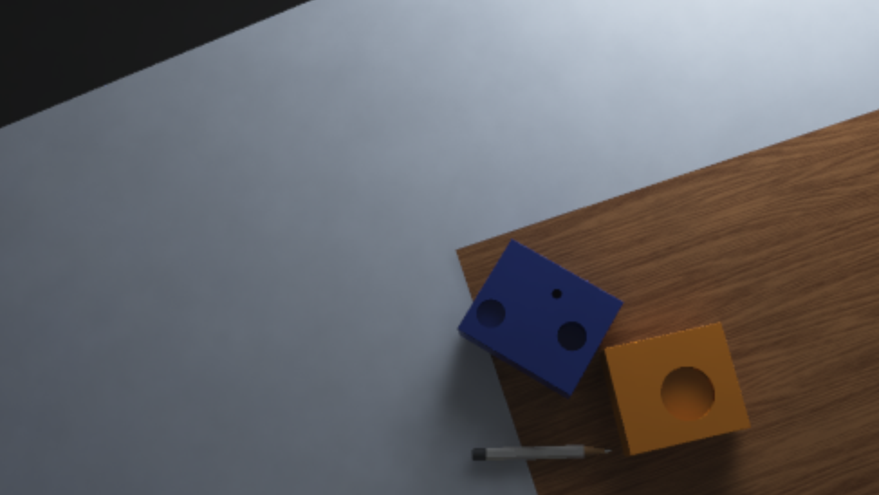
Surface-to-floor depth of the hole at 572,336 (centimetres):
2
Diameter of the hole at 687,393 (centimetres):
4
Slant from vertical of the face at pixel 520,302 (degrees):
90
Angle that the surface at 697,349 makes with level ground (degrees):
0
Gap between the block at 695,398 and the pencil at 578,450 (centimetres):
1
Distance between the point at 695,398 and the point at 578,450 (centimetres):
10
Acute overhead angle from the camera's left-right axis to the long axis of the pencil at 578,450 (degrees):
0
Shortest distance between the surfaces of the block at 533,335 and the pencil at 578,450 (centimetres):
4
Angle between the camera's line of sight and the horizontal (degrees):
75
